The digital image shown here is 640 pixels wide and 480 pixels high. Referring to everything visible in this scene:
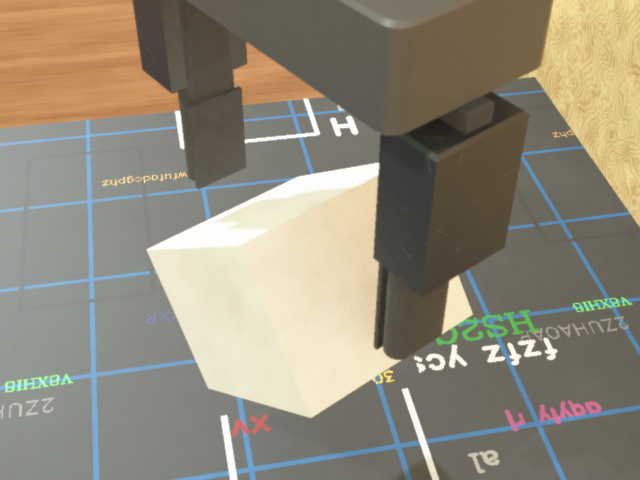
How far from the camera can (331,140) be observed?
1.681 feet

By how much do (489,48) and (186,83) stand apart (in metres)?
0.129

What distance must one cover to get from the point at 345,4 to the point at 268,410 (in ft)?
0.728

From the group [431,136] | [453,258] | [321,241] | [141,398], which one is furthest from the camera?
[141,398]

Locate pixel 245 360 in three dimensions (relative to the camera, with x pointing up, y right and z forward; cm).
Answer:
(-3.8, -2.4, 29.3)

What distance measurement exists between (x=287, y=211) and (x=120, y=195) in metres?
0.212

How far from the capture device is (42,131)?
1.686ft

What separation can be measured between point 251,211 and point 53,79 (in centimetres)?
64.3

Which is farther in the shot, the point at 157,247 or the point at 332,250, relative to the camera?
the point at 157,247

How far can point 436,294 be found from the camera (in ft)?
0.841

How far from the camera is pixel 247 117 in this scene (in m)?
0.528

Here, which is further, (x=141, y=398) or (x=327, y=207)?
(x=141, y=398)

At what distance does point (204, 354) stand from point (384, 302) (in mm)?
90

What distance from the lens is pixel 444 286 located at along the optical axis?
257 millimetres

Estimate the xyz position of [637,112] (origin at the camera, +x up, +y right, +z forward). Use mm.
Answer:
(62, 156, 451)

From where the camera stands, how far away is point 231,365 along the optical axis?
0.305 metres

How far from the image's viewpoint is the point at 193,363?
1.281 ft

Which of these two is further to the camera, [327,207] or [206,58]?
[206,58]

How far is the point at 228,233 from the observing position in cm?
28.7

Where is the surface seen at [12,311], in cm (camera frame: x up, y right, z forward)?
(-3.2, -13.7, 41.1)

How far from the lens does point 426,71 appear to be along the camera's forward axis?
189mm

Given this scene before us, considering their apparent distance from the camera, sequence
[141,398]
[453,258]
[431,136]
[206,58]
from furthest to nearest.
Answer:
[141,398] > [206,58] > [453,258] > [431,136]

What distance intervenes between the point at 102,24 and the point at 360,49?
0.730 metres
